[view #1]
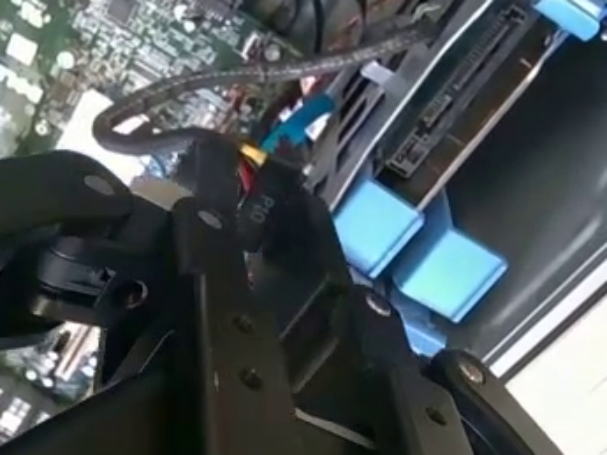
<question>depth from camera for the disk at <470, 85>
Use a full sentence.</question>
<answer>Measured from the camera, the disk at <470, 85> is 19.7 cm away.</answer>
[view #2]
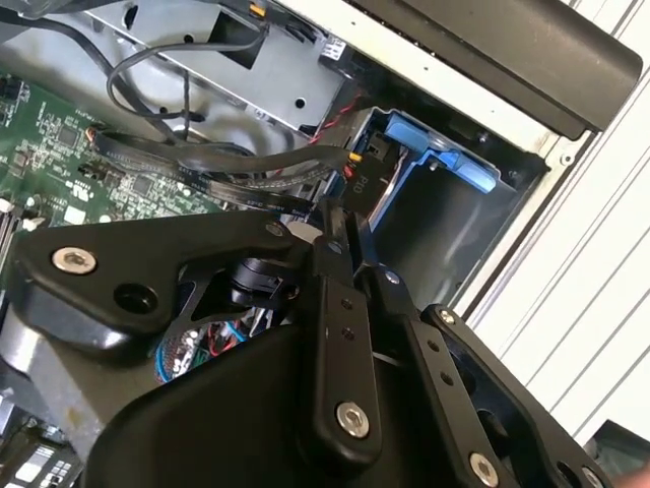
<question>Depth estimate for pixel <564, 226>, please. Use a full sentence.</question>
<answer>Pixel <564, 226> has a depth from the camera of 32.3 cm.</answer>
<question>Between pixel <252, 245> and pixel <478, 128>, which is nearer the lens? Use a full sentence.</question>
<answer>From the camera's viewpoint, the closer of pixel <478, 128> and pixel <252, 245> is pixel <252, 245>.</answer>
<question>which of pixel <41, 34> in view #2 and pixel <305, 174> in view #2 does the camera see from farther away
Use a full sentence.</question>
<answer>For pixel <41, 34> in view #2 versus pixel <305, 174> in view #2, the deeper object is pixel <41, 34> in view #2.</answer>
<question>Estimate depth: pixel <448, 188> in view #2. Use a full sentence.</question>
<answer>Along the camera's viewing axis, pixel <448, 188> in view #2 is 23.2 cm out.</answer>
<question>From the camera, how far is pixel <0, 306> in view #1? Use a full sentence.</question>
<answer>Seen from the camera, pixel <0, 306> in view #1 lies at a depth of 9.7 cm.</answer>
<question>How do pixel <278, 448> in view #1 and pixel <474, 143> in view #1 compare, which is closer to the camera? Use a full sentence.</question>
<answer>Checking pixel <278, 448> in view #1 against pixel <474, 143> in view #1, the one with less depth is pixel <278, 448> in view #1.</answer>
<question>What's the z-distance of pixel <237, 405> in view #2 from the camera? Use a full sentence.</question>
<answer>In camera coordinates, pixel <237, 405> in view #2 has a depth of 6.7 cm.</answer>
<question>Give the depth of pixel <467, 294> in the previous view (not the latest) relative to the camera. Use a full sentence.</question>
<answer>The distance from the camera to pixel <467, 294> in the previous view (not the latest) is 22.2 cm.</answer>
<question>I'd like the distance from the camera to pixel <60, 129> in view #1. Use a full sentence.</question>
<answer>The depth of pixel <60, 129> in view #1 is 35.4 cm.</answer>
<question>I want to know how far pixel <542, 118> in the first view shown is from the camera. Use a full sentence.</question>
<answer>The distance from the camera to pixel <542, 118> in the first view shown is 28.6 cm.</answer>
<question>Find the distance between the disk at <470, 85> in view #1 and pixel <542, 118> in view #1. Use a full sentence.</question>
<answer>The 3D distance between the disk at <470, 85> in view #1 and pixel <542, 118> in view #1 comes to 10.1 cm.</answer>
